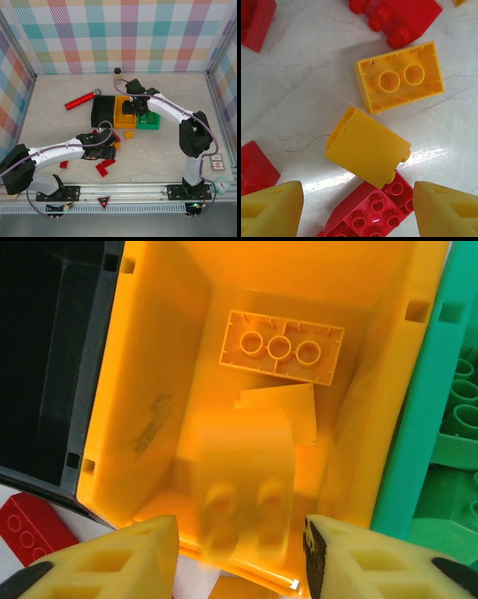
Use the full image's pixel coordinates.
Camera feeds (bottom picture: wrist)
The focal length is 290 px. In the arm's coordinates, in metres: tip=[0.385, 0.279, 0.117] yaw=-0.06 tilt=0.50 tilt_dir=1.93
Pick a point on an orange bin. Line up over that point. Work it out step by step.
Orange bin: at (149, 376)
Going straight down, the gripper lands at: (252, 510)
Gap right in the image ≈ -0.054 m
Gap up in the image ≈ 0.058 m
Image right, in the arm's axes = (cos(yaw), sin(yaw)) = (cos(-0.06), sin(-0.06)) = (0.998, -0.060)
Image up, in the arm's axes = (-sin(yaw), cos(yaw)) = (0.060, 0.998)
Move = gap right × image right + gap up × image up = -0.054 × (0.998, -0.060) + 0.058 × (0.060, 0.998) = (-0.050, 0.061) m
Goal = tip + move = (0.385, 0.279) + (-0.050, 0.061) = (0.335, 0.340) m
Length of the move = √((-0.050)² + 0.061²) = 0.079 m
Already lined up (within 0.02 m)? 0.079 ≥ 0.02, so no
